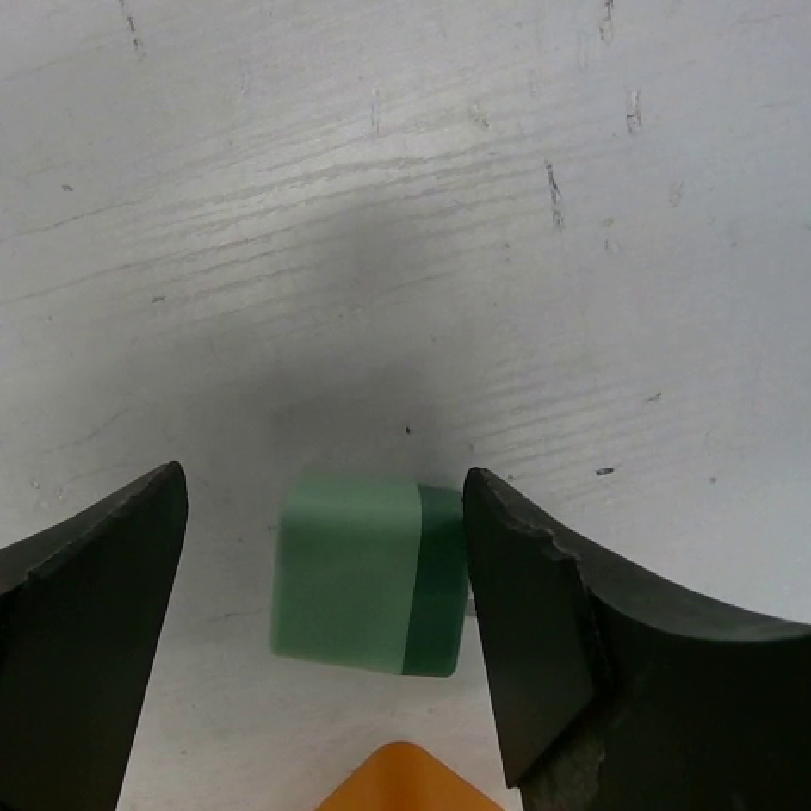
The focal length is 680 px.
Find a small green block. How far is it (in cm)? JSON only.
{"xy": [369, 574], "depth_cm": 15.0}
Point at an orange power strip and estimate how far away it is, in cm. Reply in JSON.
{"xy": [403, 782], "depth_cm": 17.8}
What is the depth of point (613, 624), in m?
0.068
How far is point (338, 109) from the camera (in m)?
0.153
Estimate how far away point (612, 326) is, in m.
0.164
